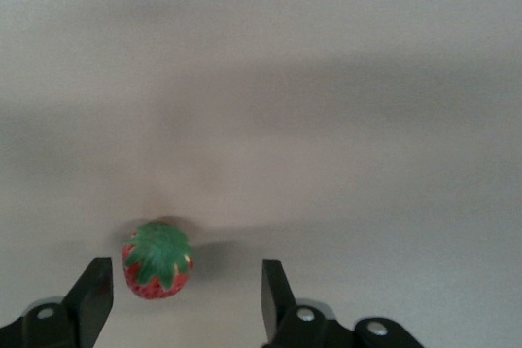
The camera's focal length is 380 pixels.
Q: lateral offset of the strawberry from the end effector's fingertips. Answer in mm. No need to be exact. -> Left: 13 mm.
Please tell me if, in the camera image, the end effector must shift up or down to be aimed at the strawberry. -> Up.
I'd like the distance from the camera to the strawberry. Answer in mm. No need to be exact. -> Approximately 157 mm.
